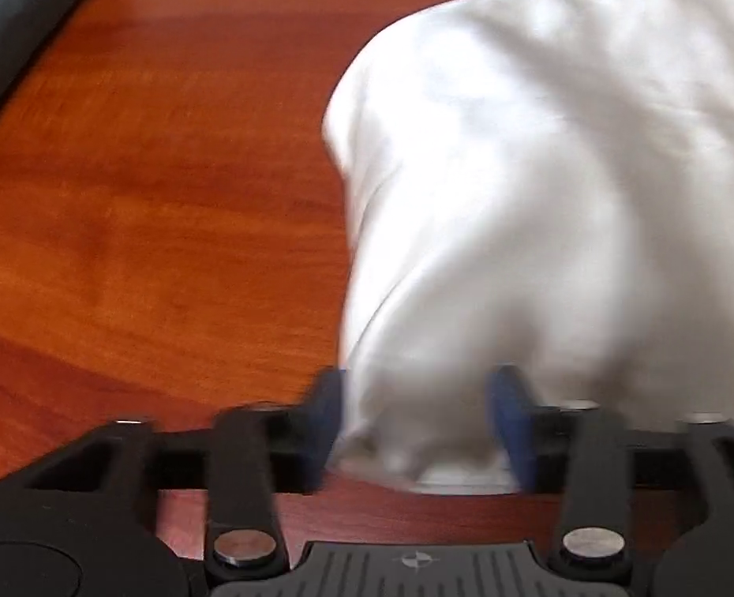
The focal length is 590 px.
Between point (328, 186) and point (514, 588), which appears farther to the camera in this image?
point (328, 186)

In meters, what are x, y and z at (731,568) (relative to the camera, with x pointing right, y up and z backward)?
(0.041, -0.032, -0.054)

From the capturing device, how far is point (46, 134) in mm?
388

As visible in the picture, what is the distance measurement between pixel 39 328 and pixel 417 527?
9.57 inches

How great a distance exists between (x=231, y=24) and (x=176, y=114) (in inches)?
3.58

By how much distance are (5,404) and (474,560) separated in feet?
1.100

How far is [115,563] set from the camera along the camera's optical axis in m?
0.061

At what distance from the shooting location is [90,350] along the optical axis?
305mm

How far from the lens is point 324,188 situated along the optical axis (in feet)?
1.055

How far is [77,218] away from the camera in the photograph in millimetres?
346

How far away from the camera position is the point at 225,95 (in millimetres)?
368

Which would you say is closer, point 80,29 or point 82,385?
point 82,385

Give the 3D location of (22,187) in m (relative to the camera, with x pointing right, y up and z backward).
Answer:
(-0.251, 0.073, -0.371)

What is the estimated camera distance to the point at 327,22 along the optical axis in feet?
1.251

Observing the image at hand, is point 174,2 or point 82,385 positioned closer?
point 82,385

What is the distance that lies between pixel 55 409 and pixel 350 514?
0.175 metres

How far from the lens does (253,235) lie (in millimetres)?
314

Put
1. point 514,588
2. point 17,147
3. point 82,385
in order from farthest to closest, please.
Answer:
point 17,147 > point 82,385 > point 514,588

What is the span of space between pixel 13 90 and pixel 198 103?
20.9cm

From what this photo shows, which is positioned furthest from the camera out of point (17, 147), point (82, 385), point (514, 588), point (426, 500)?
point (17, 147)

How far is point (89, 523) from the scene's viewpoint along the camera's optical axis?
0.220 ft

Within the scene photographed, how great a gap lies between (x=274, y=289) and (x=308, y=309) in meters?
0.023

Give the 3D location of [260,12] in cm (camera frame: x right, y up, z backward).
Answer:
(-8.4, 21.1, -40.0)
